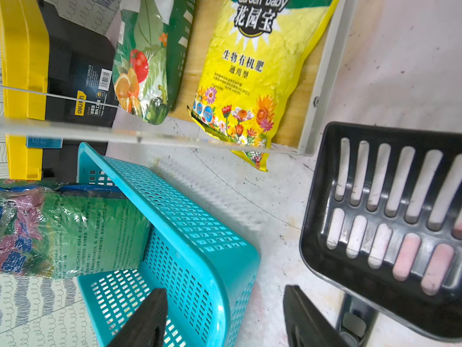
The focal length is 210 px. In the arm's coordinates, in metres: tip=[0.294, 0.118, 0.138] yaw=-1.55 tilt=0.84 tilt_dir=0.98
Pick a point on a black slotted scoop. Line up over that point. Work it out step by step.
Black slotted scoop: at (410, 232)
Going straight down, the gripper lands at: (311, 242)
Offset right in the image ≈ 0.063 m
Offset up in the image ≈ 0.018 m
Image right, in the arm's axes = (cos(yaw), sin(yaw)) = (cos(-1.55), sin(-1.55)) = (0.021, -1.000)
Image up, in the arm's axes = (-sin(yaw), cos(yaw)) = (1.000, 0.021)
Move = offset right · image right + offset up · image up = 0.063 · (0.021, -1.000) + 0.018 · (1.000, 0.021) = (0.019, -0.063) m
Goal = tip + move = (0.294, 0.118) + (0.019, -0.063) = (0.313, 0.055) m
Length of the move = √(0.019² + (-0.063)²) = 0.066 m
Lined up before the move (within 0.02 m)? 0.066 ≥ 0.02, so no
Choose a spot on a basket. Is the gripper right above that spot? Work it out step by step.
Basket: at (200, 261)
Going straight down, the gripper lands at: (311, 242)
Offset right in the image ≈ -0.045 m
Offset up in the image ≈ -0.003 m
Image right, in the arm's axes = (cos(yaw), sin(yaw)) = (cos(-1.55), sin(-1.55)) = (0.021, -1.000)
Image up, in the arm's axes = (-sin(yaw), cos(yaw)) = (1.000, 0.021)
Move = offset right · image right + offset up · image up = -0.045 · (0.021, -1.000) + (-0.003) · (1.000, 0.021) = (-0.004, 0.045) m
Goal = tip + move = (0.294, 0.118) + (-0.004, 0.045) = (0.290, 0.163) m
Length of the move = √((-0.004)² + 0.045²) = 0.045 m
Lined up (within 0.02 m)? 0.045 ≥ 0.02, so no
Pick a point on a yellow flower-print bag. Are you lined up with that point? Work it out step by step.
Yellow flower-print bag: at (267, 33)
Going straight down, the gripper lands at: (311, 242)
Offset right in the image ≈ -0.018 m
Offset up in the image ≈ 0.151 m
Image right, in the arm's axes = (cos(yaw), sin(yaw)) = (cos(-1.55), sin(-1.55)) = (0.021, -1.000)
Image up, in the arm's axes = (-sin(yaw), cos(yaw)) = (1.000, 0.021)
Move = offset right · image right + offset up · image up = -0.018 · (0.021, -1.000) + 0.151 · (1.000, 0.021) = (0.151, 0.021) m
Goal = tip + move = (0.294, 0.118) + (0.151, 0.021) = (0.445, 0.139) m
Length of the move = √(0.151² + 0.021²) = 0.152 m
Lined up (within 0.02 m)? 0.152 ≥ 0.02, so no
